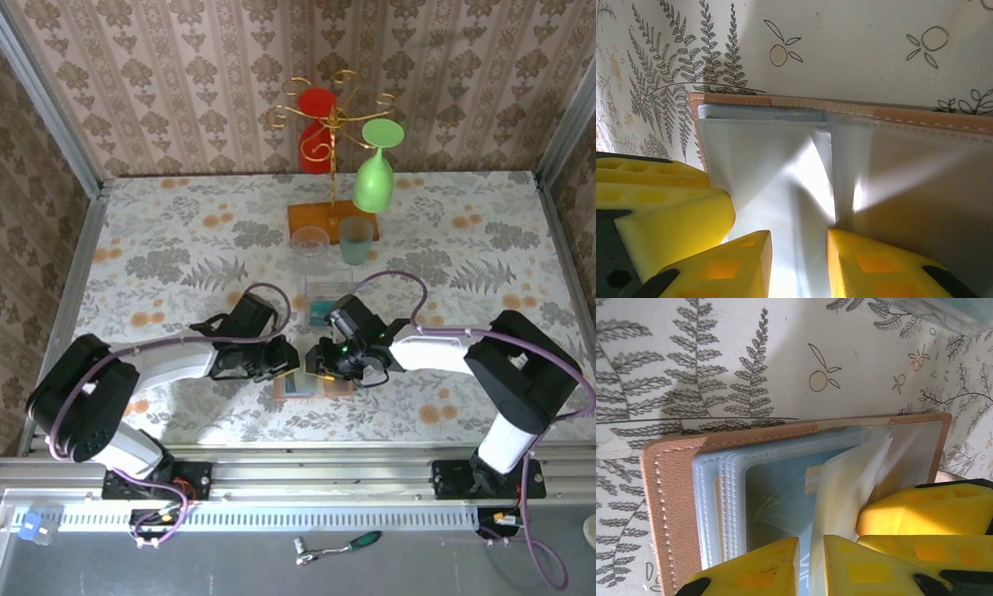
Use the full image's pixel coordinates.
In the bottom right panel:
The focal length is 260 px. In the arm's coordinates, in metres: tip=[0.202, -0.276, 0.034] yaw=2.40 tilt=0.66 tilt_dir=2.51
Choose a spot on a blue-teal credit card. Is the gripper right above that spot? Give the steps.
Blue-teal credit card: at (775, 500)
Going straight down, the gripper lands at: (793, 532)
Offset right in the image ≈ -0.008 m
Offset up in the image ≈ 0.019 m
Image right, in the arm's axes = (cos(yaw), sin(yaw)) = (cos(2.40), sin(2.40)) = (-0.737, 0.675)
Image up, in the arm's axes = (-sin(yaw), cos(yaw)) = (-0.675, -0.737)
Move = offset right * image right + offset up * image up = -0.008 * (-0.737, 0.675) + 0.019 * (-0.675, -0.737) = (-0.007, -0.019) m
Target = tip + move = (0.202, -0.276) + (-0.007, -0.019) = (0.195, -0.295) m
Distance to move = sqrt((-0.007)^2 + (-0.019)^2) = 0.02025 m
Lined up (within 0.02 m)? 0.02025 >= 0.02, so no
